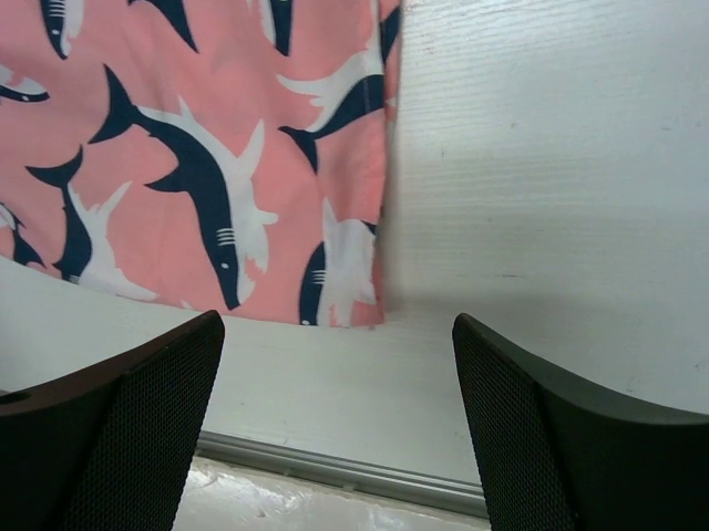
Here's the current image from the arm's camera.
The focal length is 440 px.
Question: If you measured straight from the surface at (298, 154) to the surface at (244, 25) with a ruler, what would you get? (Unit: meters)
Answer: Around 0.073 m.

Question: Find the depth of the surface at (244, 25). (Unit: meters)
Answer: 0.233 m, roughly.

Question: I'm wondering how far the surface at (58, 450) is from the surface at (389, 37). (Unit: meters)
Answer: Around 0.218 m.

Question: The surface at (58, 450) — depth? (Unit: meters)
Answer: Around 0.068 m.

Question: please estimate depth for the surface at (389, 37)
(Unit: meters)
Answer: Maybe 0.217 m.

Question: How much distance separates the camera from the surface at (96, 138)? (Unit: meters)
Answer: Maybe 0.293 m.

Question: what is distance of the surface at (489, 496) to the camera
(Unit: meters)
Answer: Depth: 0.111 m.

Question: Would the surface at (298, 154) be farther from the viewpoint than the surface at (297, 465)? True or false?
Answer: false

